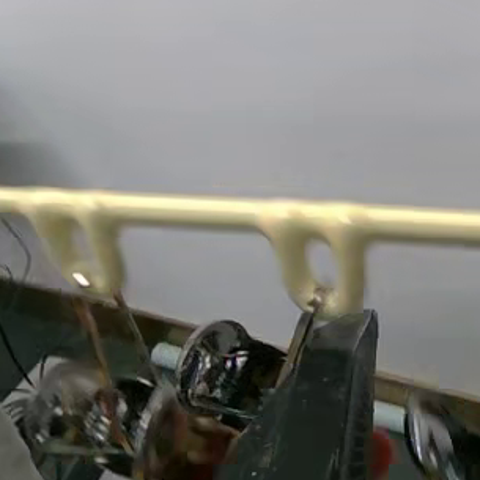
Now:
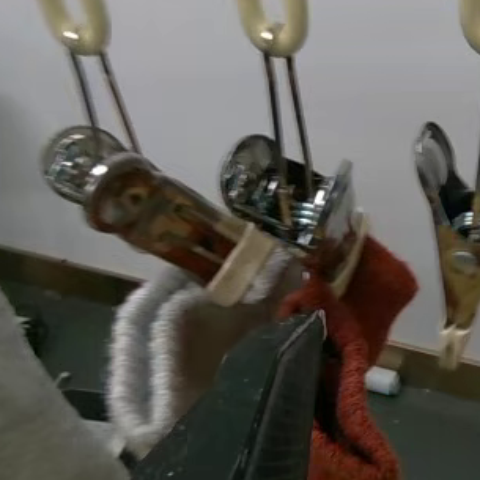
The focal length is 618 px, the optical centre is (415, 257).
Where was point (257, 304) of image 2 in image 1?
hidden
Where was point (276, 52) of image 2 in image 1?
moved
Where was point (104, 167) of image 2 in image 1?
moved
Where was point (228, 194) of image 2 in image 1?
moved
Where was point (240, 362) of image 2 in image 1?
on the gripper
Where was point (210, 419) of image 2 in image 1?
on the gripper
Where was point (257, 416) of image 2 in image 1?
on the gripper
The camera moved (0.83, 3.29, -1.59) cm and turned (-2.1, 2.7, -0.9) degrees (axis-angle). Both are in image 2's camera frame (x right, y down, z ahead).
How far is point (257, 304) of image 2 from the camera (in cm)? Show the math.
Match in image 1: hidden, so can't triangulate
Depth: about 17.7 cm
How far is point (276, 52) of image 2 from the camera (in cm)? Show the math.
Match in image 1: it moved, so can't triangulate
Depth: about 16.3 cm
